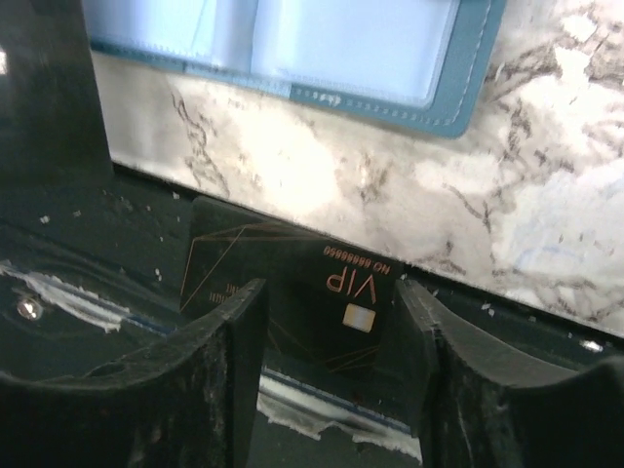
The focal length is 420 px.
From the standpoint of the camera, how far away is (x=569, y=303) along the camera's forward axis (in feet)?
0.43

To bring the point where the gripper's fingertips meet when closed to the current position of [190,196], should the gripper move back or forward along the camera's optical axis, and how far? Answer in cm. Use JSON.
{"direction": "forward", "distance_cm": 2.2}

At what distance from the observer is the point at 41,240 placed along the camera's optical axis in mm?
202

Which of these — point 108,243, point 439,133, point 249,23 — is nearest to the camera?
point 439,133

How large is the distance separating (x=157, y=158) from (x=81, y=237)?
0.185 feet

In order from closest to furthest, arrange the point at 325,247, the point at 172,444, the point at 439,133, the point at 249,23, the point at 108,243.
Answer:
the point at 172,444, the point at 439,133, the point at 249,23, the point at 325,247, the point at 108,243

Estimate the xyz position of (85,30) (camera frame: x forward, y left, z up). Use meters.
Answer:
(0.133, 0.067, 0.061)

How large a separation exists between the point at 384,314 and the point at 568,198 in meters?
0.07

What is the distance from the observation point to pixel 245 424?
0.374 ft

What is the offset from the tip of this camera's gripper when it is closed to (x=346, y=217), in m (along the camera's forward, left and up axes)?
(0.000, -0.005, 0.025)

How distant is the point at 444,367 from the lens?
78 millimetres

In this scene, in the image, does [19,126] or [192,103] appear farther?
[192,103]

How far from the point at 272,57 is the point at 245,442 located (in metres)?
0.11

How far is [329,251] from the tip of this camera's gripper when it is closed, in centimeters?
1.4

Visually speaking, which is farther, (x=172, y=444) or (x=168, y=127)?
(x=168, y=127)

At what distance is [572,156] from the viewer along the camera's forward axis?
0.393 feet

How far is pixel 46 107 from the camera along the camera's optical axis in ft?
0.45

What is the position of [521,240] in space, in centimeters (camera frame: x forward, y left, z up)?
(13.1, -6.8, -0.2)

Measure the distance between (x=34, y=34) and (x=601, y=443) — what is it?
16.1 cm

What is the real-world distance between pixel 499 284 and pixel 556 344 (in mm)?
29

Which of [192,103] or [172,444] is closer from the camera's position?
[172,444]

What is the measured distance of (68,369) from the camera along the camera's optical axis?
0.699 feet

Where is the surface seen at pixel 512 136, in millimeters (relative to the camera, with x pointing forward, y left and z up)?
(124, -62, 30)

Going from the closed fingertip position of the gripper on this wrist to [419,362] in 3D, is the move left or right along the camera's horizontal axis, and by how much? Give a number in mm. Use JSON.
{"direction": "right", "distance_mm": 19}

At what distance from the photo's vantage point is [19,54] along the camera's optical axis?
0.427 ft

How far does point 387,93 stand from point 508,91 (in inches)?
1.48

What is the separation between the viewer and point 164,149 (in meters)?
0.17
